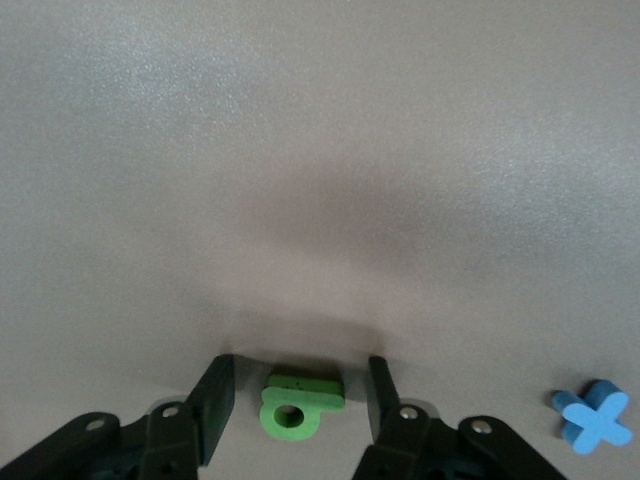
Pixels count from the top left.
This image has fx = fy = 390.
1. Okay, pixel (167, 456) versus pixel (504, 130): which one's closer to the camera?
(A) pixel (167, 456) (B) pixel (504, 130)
(A)
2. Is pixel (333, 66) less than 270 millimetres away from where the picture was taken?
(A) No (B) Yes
(B)
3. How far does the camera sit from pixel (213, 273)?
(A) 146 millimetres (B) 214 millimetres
(A)
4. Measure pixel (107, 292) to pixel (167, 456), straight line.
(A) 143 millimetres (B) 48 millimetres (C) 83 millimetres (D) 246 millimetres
(C)
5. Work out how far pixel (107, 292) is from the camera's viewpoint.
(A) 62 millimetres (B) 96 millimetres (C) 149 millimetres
(C)
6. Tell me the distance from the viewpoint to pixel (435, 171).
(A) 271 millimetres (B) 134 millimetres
(B)
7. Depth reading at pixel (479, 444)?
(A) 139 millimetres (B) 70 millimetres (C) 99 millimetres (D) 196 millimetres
(C)
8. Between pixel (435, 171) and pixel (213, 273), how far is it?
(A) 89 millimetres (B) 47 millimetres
(A)
